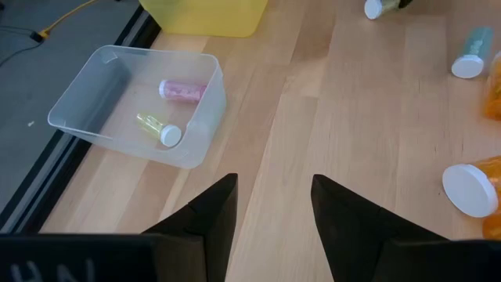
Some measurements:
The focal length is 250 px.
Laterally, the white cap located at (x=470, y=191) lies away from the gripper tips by 17.3cm right.
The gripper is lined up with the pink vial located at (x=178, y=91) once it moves 11.1cm left and 0.6cm up.
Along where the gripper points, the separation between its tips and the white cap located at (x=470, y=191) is 8.9cm.
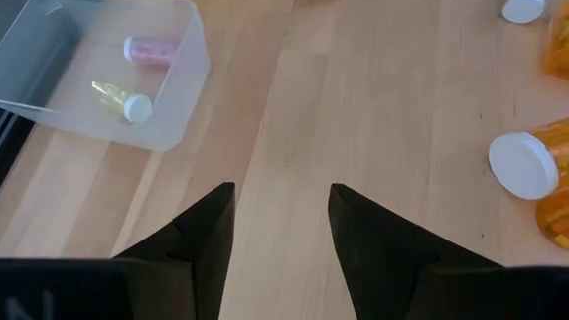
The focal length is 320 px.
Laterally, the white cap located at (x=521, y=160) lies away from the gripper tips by 16.5cm right.
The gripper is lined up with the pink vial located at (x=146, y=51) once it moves 12.1cm left and 3.3cm up.
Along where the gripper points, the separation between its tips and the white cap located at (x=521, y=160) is 9.7cm.
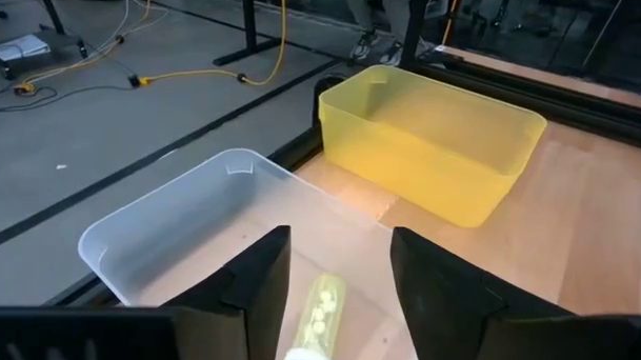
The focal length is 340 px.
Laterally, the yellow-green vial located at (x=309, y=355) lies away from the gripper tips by 1.1cm left.
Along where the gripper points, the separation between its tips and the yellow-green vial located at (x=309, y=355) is 4.5cm.
